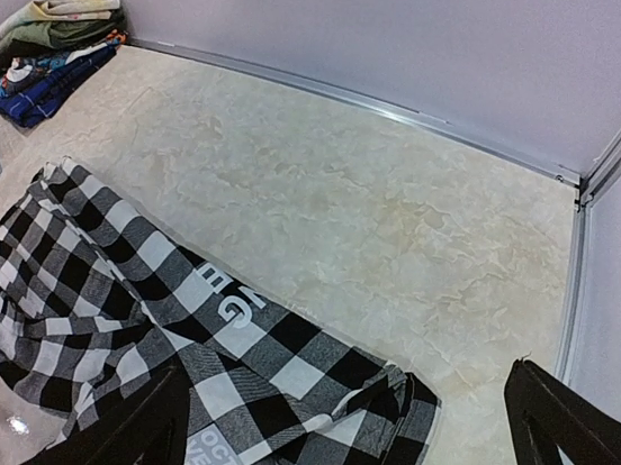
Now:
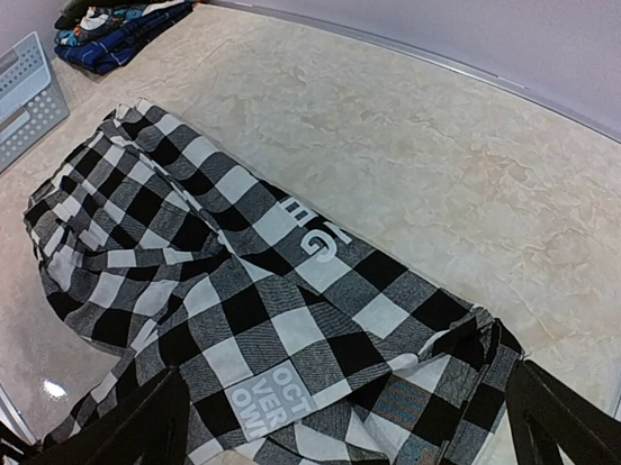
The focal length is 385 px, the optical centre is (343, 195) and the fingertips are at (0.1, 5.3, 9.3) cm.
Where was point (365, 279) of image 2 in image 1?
[279, 342]
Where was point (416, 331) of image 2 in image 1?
[332, 390]
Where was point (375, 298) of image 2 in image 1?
[290, 360]
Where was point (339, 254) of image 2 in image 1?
[254, 319]
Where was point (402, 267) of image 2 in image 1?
[315, 329]
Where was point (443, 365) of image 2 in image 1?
[360, 420]
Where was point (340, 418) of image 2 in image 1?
out of view
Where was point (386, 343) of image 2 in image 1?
[303, 404]
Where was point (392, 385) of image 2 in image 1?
[311, 441]
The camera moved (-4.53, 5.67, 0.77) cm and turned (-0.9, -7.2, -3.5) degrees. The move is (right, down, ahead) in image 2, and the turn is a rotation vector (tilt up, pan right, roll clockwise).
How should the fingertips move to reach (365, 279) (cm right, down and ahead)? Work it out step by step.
Match in image 1: (279, 342)
Lens distortion: too large to triangulate
Estimated depth ≈ 34.8 cm
Right of the camera = (x − centre x) × depth / focal length = (365 − 343) × 34.8 / 385 = 2.0 cm
Down from the camera = (y − centre y) × depth / focal length = (279 − 195) × 34.8 / 385 = 7.6 cm
Offset = (right, down, depth) − fingertips = (2.0, 7.6, 34.8) − (0.1, 5.3, 9.3) = (1.9, 2.3, 25.5) cm
Would closing now pinch that exact spot? no
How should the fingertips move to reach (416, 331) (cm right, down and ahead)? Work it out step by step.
Match in image 1: (332, 390)
Lens distortion: too large to triangulate
Estimated depth ≈ 32.3 cm
Right of the camera ≈ 6.5 cm
Down from the camera ≈ 12.2 cm
Offset = (right, down, depth) − fingertips = (6.5, 12.2, 32.3) − (0.1, 5.3, 9.3) = (6.4, 6.9, 23.0) cm
Would closing now pinch that exact spot? no
